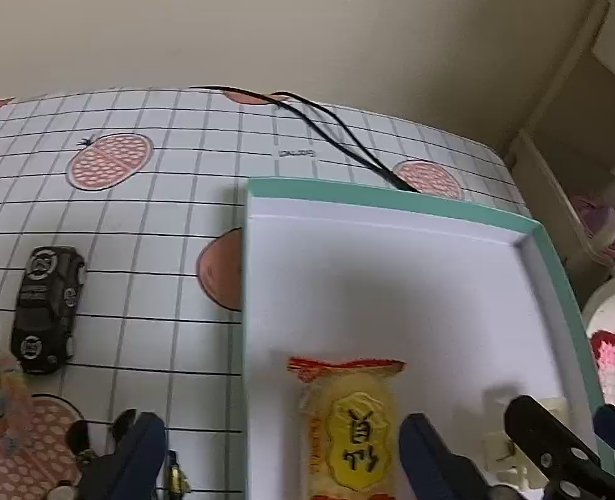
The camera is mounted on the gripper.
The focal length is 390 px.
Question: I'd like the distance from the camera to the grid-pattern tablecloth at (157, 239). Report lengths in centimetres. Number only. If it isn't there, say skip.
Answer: 22.1

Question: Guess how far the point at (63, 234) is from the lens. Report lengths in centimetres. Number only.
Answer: 20.9

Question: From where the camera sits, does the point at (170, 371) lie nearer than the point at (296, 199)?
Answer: yes

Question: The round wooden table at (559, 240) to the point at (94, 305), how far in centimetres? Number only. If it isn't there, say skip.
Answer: skip

